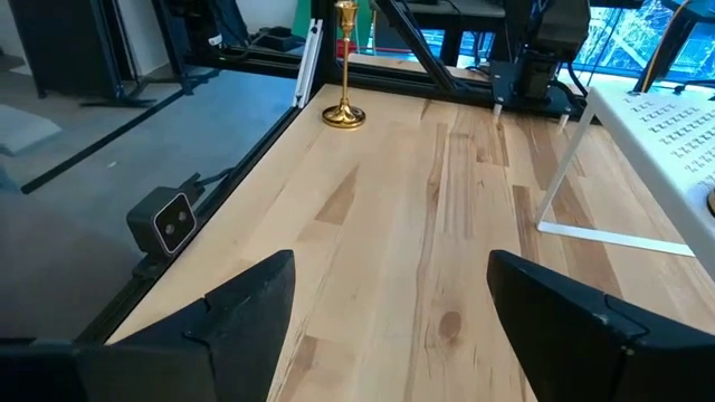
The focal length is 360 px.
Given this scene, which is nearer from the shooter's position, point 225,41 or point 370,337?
point 370,337

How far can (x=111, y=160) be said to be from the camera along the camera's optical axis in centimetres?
189.6

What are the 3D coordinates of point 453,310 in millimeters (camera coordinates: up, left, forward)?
(-92, -75, 305)

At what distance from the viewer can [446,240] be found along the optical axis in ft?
1.212

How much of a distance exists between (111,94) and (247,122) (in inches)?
39.99

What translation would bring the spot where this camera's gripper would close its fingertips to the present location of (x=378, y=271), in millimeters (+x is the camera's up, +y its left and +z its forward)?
(-46, -2, 224)

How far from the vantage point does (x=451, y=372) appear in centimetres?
26.4

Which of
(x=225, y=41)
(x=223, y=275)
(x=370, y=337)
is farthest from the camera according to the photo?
(x=225, y=41)

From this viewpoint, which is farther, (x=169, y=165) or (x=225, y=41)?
(x=169, y=165)

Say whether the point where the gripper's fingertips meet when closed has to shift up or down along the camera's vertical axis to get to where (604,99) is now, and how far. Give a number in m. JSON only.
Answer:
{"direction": "up", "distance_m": 0.098}

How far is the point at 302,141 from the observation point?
50.1cm

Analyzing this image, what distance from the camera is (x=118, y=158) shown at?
1914mm

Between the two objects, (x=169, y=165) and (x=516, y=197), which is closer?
(x=516, y=197)

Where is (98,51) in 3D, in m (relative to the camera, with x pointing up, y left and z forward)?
(0.956, 1.695, 2.282)

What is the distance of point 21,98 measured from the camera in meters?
2.377

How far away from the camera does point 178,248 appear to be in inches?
12.89

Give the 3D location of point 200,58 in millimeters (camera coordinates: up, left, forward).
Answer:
(277, 317, 695)

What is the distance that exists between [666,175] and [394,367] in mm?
211

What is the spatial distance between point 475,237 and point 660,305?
6.71 inches

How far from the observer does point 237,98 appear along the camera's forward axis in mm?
2558

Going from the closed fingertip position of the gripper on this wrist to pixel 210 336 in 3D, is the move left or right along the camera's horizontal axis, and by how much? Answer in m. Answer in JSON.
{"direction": "left", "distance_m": 0.036}

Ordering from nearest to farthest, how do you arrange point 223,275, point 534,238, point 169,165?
1. point 223,275
2. point 534,238
3. point 169,165

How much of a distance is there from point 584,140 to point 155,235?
587 mm

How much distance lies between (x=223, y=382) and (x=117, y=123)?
2.645 metres

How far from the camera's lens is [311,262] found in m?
0.337

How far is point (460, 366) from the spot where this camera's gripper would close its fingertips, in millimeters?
200

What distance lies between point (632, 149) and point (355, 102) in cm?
44.2
